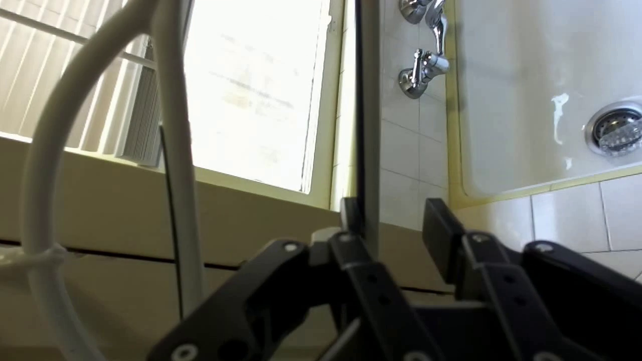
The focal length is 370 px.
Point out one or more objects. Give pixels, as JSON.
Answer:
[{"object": "hanger bar", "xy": [371, 125]}]

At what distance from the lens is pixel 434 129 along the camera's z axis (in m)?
0.838

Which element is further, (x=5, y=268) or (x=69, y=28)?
(x=69, y=28)

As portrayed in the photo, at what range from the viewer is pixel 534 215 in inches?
25.44

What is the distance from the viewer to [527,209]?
2.170 ft

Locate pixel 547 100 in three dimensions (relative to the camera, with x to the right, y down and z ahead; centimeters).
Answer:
(42.0, -15.3, 69.0)

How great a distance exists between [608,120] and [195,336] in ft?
2.356

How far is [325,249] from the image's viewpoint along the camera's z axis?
12.9 centimetres

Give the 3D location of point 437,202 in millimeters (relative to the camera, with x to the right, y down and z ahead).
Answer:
(48, 9, 155)

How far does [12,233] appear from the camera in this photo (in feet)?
0.537

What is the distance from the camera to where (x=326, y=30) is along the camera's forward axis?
80.3cm

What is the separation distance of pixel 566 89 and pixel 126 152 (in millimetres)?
733

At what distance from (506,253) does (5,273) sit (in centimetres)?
20.2

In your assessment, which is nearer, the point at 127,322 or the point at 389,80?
the point at 127,322

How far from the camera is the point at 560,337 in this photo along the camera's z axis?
0.075 m

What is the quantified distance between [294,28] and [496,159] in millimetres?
494

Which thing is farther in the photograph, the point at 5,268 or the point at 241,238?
the point at 241,238

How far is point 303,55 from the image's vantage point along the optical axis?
0.765 metres
